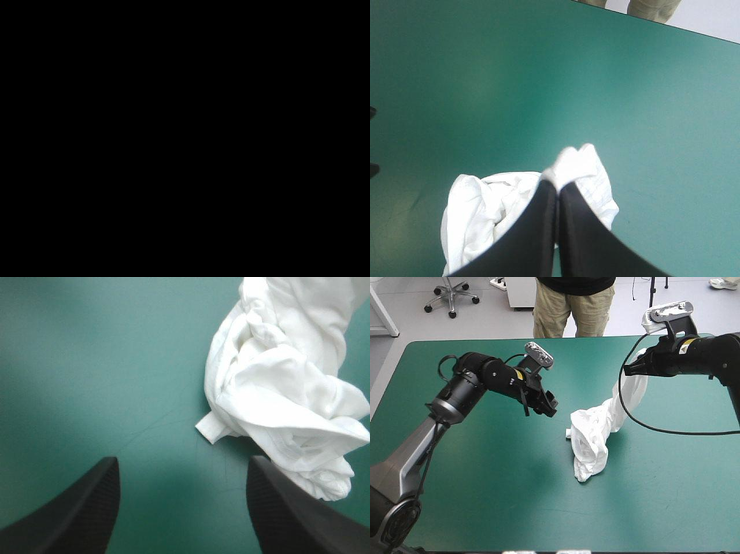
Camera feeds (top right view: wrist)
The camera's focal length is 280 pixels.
How far back from the lens is pixel <483, 59>?
A) 55 centimeters
B) 77 centimeters
=> A) 55 centimeters
What's the difference between how far pixel <736, 9> is and how far pixel <539, 230> is from the camera?
A) 81 centimeters
B) 138 centimeters
=> B) 138 centimeters
Estimate depth: pixel <536, 265>.
A) 4 centimeters
B) 2 centimeters
C) 1 centimeter
D) 6 centimeters
=> D) 6 centimeters
what is distance of pixel <434, 209> to the camera
A) 44 centimeters
B) 29 centimeters
C) 65 centimeters
D) 19 centimeters
=> A) 44 centimeters
Depth reading at pixel <417, 163>?
A) 121 centimeters
B) 47 centimeters
C) 75 centimeters
=> B) 47 centimeters
